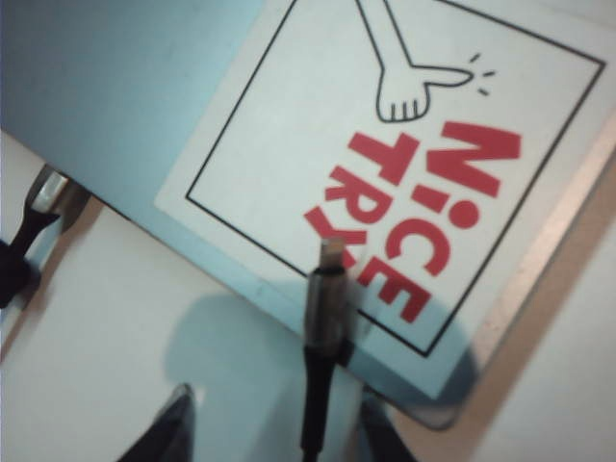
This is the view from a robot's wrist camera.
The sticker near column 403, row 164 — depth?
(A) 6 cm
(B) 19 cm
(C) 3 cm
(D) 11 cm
D
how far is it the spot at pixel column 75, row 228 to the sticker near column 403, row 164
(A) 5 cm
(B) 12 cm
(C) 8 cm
B
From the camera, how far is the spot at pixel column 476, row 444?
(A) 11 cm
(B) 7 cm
A
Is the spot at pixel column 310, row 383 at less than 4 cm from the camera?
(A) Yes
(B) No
B
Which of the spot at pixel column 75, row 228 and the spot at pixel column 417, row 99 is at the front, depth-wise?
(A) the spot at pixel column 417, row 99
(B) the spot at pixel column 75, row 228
A
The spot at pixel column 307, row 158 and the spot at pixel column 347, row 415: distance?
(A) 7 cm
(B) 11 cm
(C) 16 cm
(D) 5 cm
A
